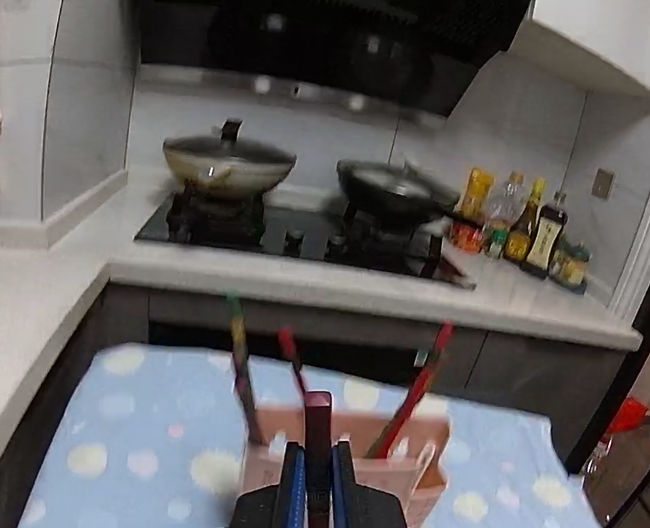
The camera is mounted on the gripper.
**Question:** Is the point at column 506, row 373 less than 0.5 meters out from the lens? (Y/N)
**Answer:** N

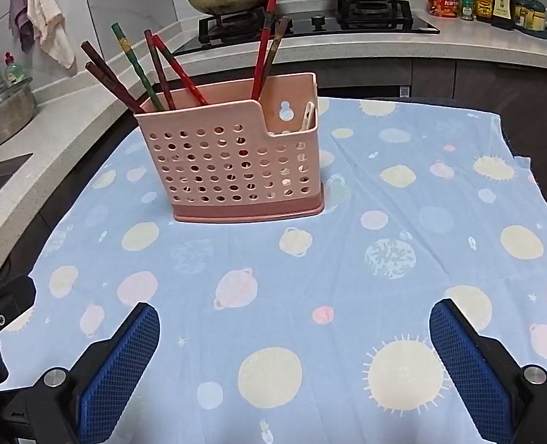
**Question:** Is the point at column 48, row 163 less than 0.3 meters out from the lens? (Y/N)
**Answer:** N

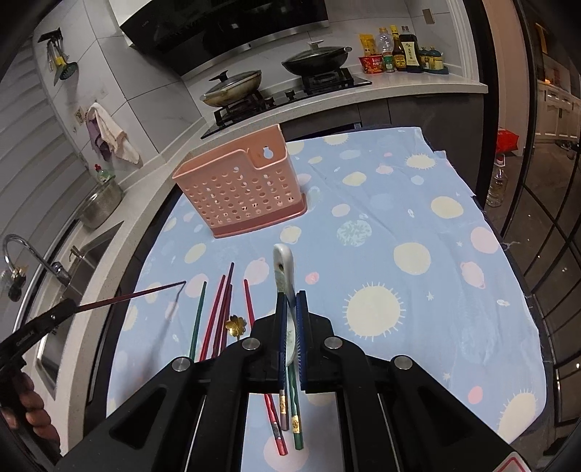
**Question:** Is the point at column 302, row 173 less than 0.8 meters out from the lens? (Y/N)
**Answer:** Y

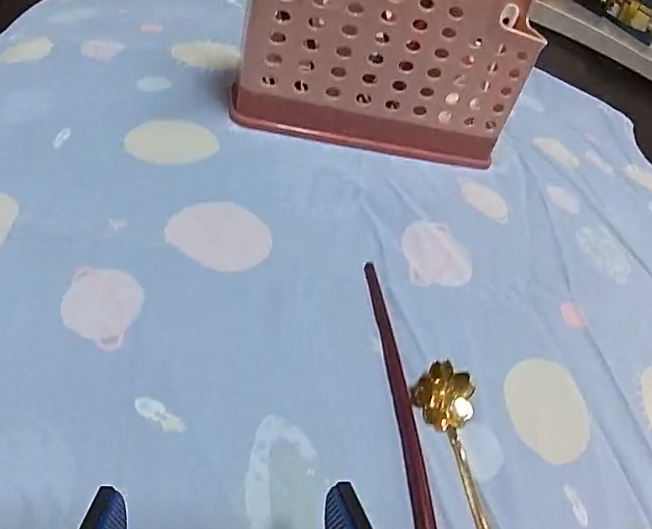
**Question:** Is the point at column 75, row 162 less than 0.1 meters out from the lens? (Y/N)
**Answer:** N

